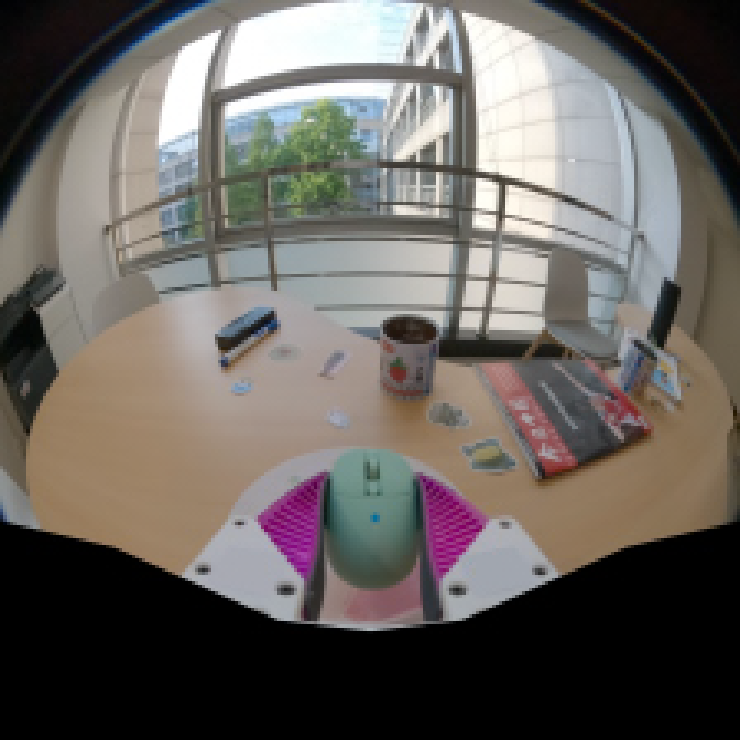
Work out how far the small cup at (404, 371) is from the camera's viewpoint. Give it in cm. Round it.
34

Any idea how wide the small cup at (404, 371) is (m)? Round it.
0.06

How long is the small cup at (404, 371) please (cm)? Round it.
11

